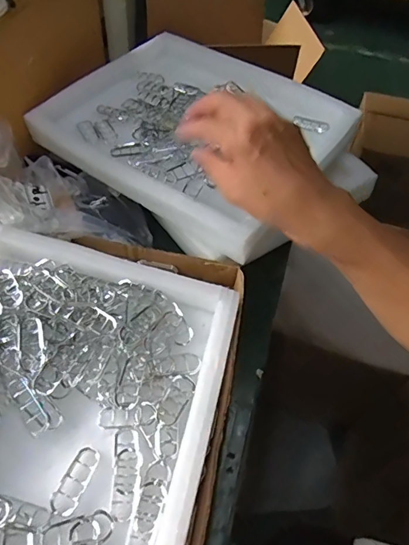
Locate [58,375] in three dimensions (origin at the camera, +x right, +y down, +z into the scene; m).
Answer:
(-0.132, 0.094, 0.388)

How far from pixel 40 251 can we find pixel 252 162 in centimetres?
25.0

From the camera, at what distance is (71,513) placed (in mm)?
325

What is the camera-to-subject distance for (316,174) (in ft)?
1.170

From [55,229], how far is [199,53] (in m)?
0.378

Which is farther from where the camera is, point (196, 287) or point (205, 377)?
point (196, 287)

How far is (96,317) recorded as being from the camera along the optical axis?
422mm

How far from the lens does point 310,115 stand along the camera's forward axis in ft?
1.963

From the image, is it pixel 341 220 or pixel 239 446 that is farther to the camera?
pixel 239 446

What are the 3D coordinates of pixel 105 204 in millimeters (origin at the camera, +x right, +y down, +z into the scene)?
(-125, -86, 545)

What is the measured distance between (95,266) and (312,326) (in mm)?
566

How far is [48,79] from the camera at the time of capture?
58.5 cm

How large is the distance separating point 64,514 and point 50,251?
0.250 m

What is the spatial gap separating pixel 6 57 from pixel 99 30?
20.9 cm

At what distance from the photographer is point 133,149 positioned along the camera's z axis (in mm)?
556

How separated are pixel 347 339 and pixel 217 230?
515mm

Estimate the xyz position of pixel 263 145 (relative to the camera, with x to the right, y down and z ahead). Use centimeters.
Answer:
(4.6, -9.9, 33.3)

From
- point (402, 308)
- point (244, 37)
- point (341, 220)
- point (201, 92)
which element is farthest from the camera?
point (244, 37)

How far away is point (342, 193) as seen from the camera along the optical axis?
356 millimetres

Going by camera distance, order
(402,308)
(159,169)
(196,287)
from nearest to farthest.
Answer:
(402,308) < (196,287) < (159,169)

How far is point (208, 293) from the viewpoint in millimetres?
449

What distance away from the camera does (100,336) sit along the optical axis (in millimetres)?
410

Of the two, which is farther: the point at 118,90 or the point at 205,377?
the point at 118,90
